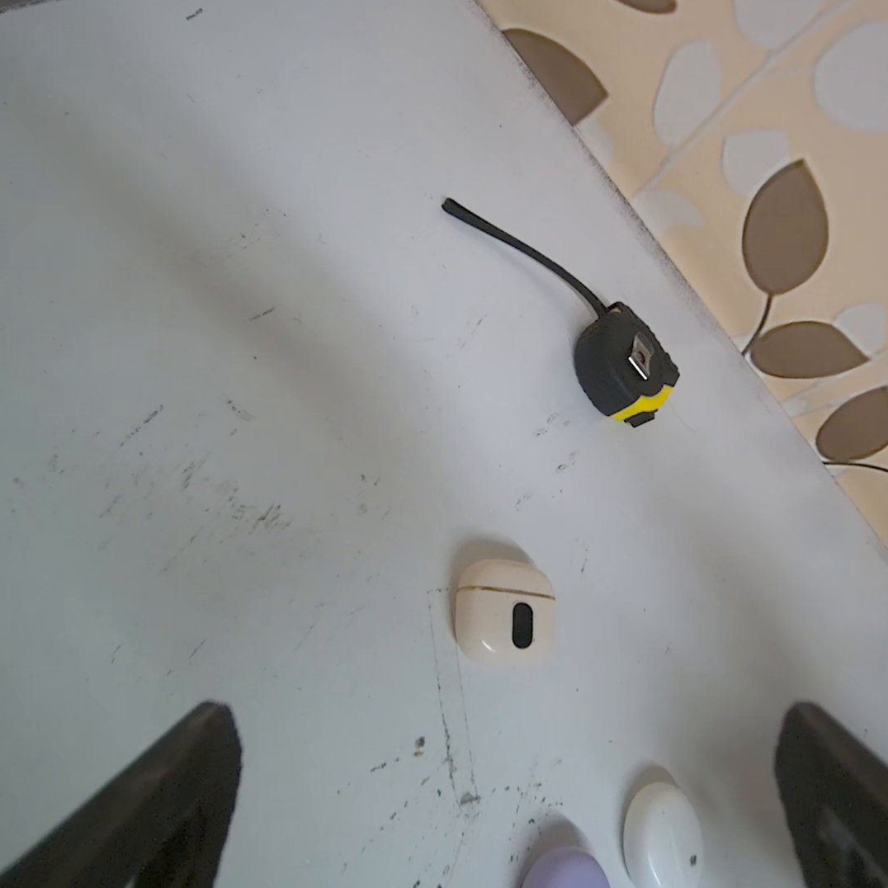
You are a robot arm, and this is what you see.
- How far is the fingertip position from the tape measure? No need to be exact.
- 29 cm.
